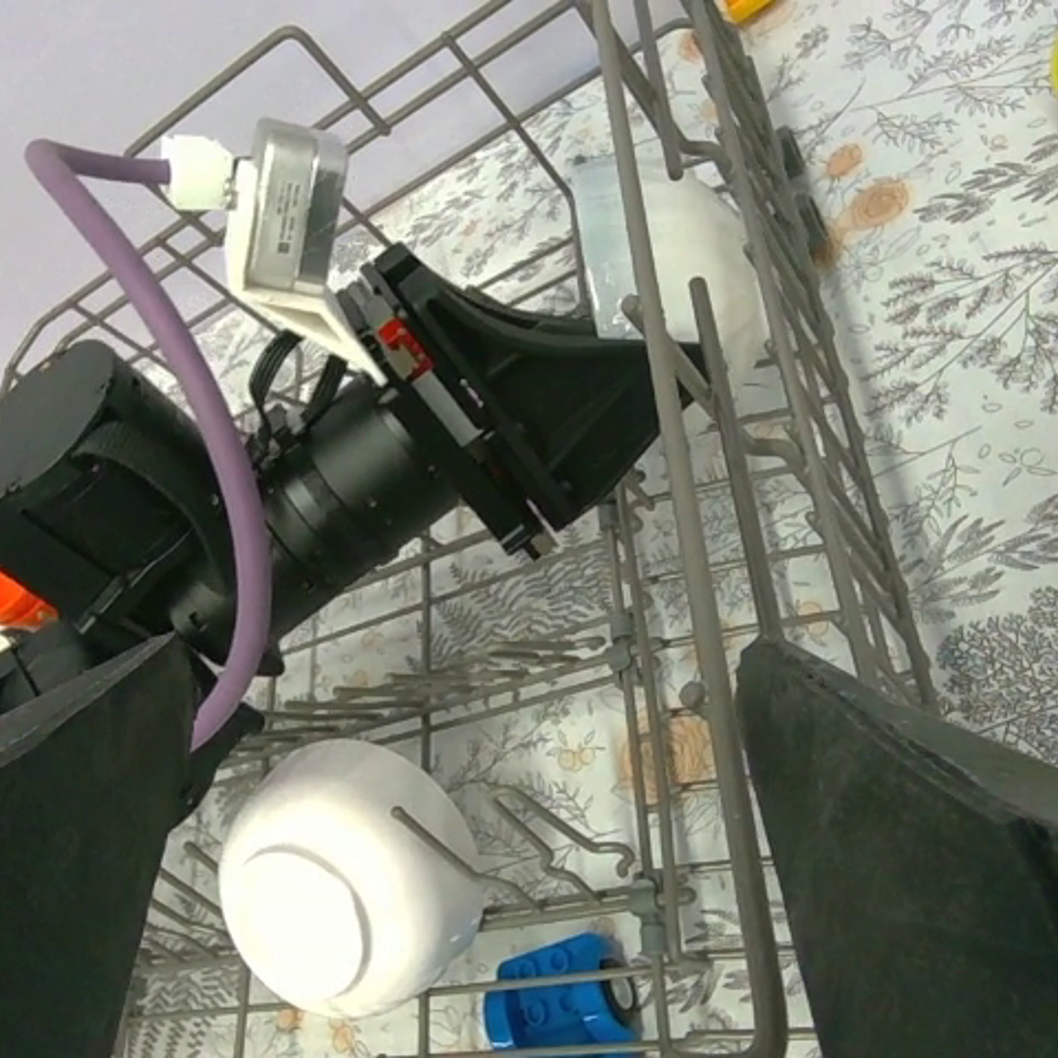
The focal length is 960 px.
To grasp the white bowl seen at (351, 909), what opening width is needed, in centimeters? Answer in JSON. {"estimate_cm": 9.6}
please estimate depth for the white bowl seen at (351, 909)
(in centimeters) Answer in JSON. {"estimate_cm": 35.0}
